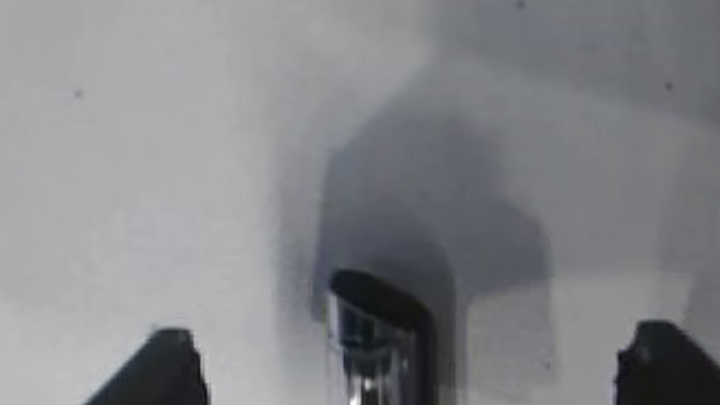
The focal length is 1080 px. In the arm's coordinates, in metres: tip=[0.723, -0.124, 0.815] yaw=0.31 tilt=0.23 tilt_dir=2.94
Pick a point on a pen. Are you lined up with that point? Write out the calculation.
Pen: at (377, 324)
Going straight down, the gripper lands at: (419, 312)
Offset right in the image ≈ -0.005 m
Offset up in the image ≈ -0.002 m
Image right, in the arm's axes = (cos(yaw), sin(yaw)) = (cos(0.31), sin(0.31)) = (0.952, 0.305)
Image up, in the arm's axes = (-sin(yaw), cos(yaw)) = (-0.305, 0.952)
Move = offset right × image right + offset up × image up = -0.005 × (0.952, 0.305) + (-0.002) × (-0.305, 0.952) = (-0.004, -0.003) m
New position = tip + move = (0.723, -0.124) + (-0.004, -0.003) = (0.719, -0.127) m
Distance to move = √((-0.004)² + (-0.003)²) = 0.005 m
Lined up (within 0.02 m)? 0.005 < 0.02, so yes
